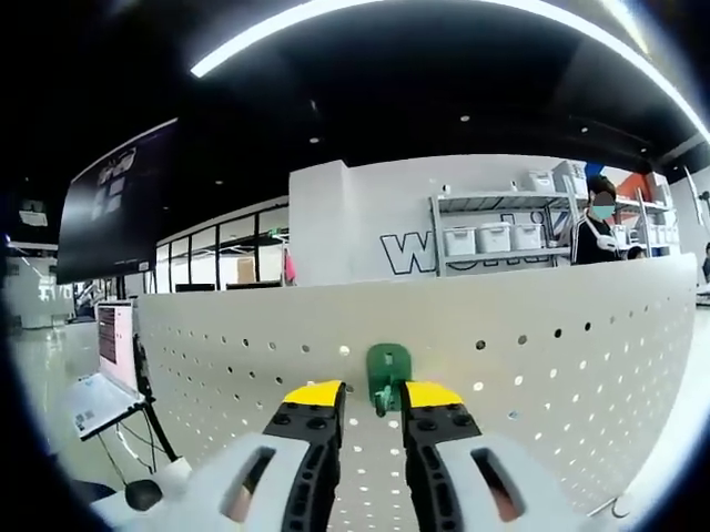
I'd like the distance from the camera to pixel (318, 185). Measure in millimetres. 2666 mm.
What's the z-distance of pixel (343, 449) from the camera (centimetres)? 13.1 cm.
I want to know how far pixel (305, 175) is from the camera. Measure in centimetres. 271.2 cm.
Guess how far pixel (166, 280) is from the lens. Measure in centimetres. 400.7 cm.
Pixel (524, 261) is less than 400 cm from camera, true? Yes.
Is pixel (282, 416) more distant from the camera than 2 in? Yes.
